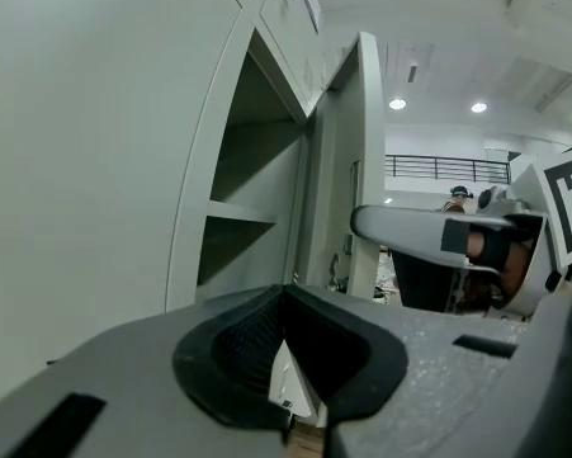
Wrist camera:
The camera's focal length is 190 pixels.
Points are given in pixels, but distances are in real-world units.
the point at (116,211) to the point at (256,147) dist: 0.411 m
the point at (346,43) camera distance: 1.087 m
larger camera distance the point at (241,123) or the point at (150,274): The point at (241,123)
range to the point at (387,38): 0.929 m
